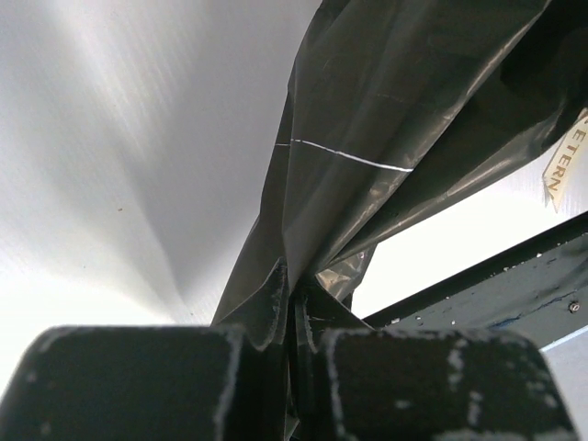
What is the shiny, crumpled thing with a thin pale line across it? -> A black plastic sheet or bag
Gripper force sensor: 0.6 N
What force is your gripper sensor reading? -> My gripper force sensor reads 0.6 N.
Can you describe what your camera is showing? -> Dark gripper fingers are at the bottom of the view, with crumpled black plastic running up from between them over a white surface, and a dark bar with a screw at the lower right.
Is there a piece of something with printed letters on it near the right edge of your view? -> Yes, a pale piece with printed letters is near the right edge.
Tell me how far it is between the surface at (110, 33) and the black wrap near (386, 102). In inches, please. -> It comes to 4.8in.
